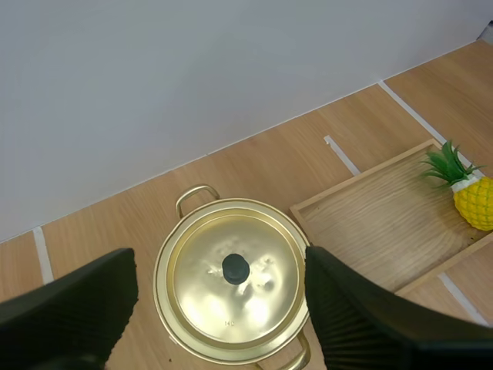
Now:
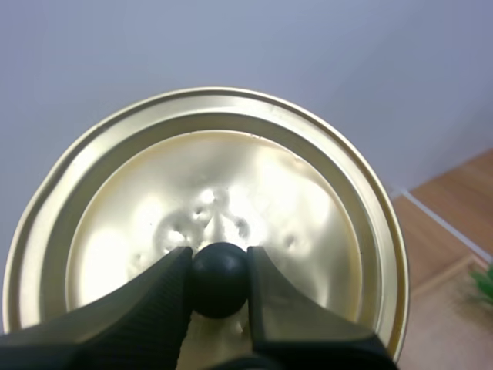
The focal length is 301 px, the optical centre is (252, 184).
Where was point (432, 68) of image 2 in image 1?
out of view
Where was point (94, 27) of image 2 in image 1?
out of view
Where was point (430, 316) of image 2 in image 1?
[384, 188]
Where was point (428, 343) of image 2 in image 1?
[378, 209]
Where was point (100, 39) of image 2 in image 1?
out of view
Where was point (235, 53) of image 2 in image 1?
out of view
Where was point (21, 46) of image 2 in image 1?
out of view
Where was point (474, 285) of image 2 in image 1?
[428, 164]
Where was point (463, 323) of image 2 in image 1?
[411, 194]
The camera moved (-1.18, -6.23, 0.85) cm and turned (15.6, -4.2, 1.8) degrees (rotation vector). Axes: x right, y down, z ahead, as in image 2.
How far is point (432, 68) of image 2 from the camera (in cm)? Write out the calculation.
Match in image 1: out of view, so can't triangulate
Depth ≈ 35.3 cm
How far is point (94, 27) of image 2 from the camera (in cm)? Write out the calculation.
Match in image 1: out of view, so can't triangulate
Depth ≈ 17.3 cm
